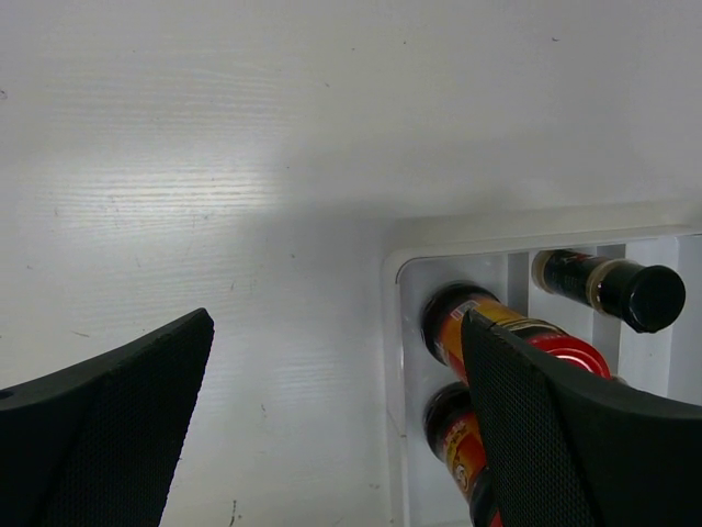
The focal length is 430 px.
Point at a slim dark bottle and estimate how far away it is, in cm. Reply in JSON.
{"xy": [625, 290], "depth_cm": 25.4}
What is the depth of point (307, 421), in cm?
35.0
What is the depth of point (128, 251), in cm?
30.5
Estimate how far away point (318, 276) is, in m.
0.330
